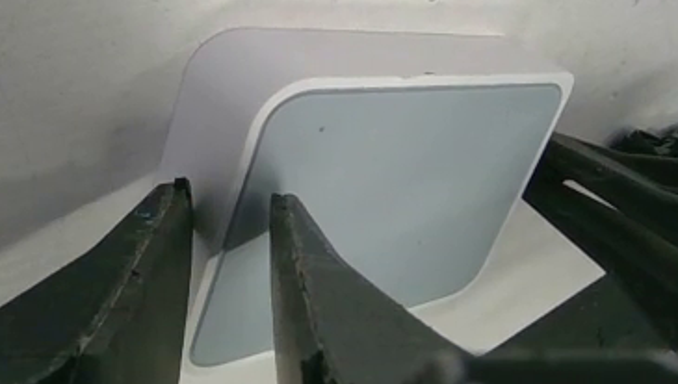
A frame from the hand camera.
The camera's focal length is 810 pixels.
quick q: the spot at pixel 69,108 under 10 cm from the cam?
No.
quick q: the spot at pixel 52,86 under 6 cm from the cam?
No.
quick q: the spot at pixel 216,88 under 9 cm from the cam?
No.
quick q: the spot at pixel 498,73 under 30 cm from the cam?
Yes.
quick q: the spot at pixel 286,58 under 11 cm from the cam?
No.
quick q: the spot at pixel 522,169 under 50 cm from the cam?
Yes.
